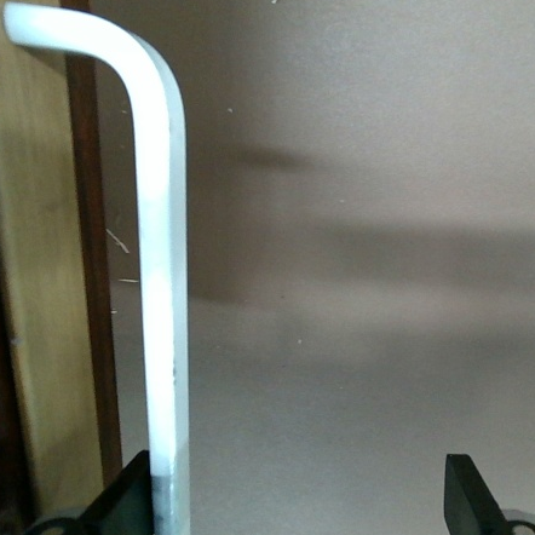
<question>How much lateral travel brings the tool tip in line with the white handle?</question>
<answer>Left by 5.3 centimeters.</answer>
